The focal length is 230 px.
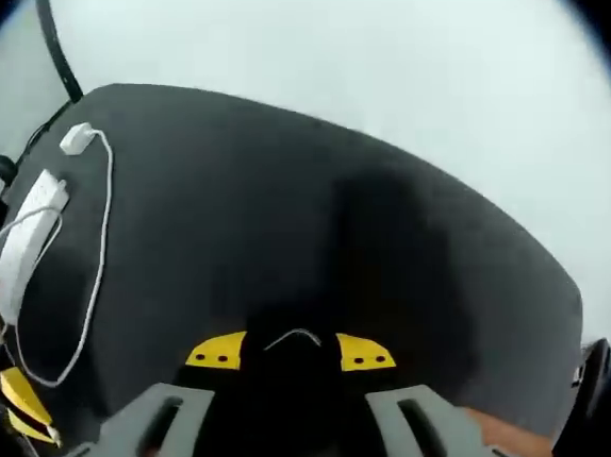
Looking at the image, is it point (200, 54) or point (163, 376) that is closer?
point (163, 376)

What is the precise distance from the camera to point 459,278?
14.2 cm

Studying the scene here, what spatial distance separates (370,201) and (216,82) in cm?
23.9

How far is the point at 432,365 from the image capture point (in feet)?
0.37

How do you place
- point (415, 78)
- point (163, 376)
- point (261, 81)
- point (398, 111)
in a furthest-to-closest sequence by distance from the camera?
point (261, 81)
point (398, 111)
point (415, 78)
point (163, 376)

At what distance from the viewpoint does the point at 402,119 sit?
0.586ft

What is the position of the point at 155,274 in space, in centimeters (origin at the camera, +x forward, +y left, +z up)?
(12.9, 10.3, -3.2)

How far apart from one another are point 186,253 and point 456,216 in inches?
8.65

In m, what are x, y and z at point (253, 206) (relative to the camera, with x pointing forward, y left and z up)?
(0.159, 0.037, 0.016)

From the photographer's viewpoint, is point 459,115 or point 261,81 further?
point 261,81

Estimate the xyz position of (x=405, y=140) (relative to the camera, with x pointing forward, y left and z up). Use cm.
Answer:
(19.6, -9.9, 8.7)

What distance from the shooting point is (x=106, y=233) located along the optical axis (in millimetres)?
139

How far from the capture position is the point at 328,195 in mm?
168

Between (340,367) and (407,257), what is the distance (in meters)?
0.10

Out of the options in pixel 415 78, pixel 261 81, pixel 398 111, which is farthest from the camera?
pixel 261 81

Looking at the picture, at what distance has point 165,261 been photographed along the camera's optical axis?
5.28 inches

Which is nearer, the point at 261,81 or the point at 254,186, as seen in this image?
the point at 254,186

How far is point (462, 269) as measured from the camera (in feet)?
0.48

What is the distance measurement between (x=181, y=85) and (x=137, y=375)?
0.36 m

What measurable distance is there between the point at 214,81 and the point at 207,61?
1.25 inches

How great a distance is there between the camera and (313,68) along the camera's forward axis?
0.17 m

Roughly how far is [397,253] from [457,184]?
4.55 inches

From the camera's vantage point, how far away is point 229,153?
18.3 cm
